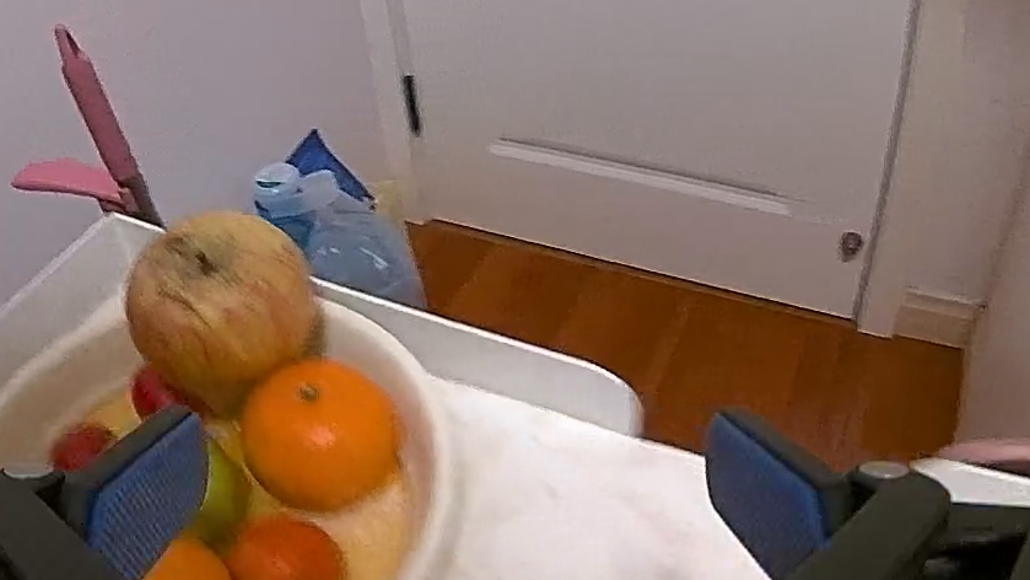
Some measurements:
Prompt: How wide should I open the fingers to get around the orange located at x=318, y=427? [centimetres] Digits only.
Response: 5.6

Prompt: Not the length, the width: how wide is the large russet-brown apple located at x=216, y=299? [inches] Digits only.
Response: 2.7

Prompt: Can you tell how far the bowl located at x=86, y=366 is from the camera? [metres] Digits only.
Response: 0.371

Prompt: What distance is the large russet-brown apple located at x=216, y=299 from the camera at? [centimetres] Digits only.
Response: 31.5

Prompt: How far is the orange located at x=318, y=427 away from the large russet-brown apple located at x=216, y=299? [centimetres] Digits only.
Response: 5.7

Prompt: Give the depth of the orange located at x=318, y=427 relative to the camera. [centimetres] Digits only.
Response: 31.0

